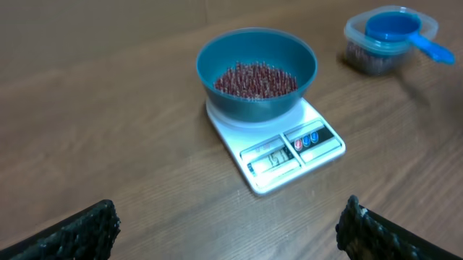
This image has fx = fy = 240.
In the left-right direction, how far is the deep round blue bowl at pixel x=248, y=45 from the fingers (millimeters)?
27 millimeters to the right
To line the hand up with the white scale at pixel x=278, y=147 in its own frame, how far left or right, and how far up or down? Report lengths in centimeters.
6.6 centimeters to the right, 9.6 centimeters down
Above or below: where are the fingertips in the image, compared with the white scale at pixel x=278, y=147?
below
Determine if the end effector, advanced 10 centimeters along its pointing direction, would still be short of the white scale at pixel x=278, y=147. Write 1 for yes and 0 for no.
1
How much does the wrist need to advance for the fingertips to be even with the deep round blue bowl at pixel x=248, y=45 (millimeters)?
~345 millimeters
